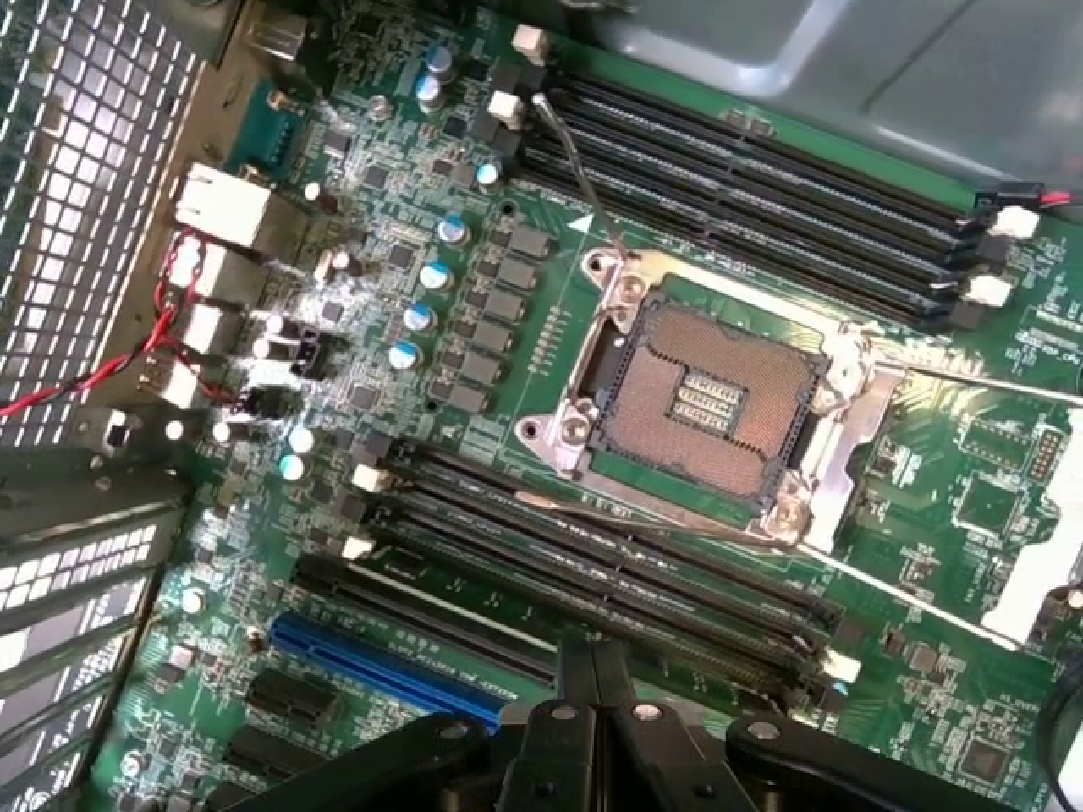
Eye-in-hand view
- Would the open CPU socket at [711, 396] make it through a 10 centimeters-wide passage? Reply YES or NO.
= YES
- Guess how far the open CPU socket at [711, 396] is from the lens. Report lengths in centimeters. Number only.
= 20.7
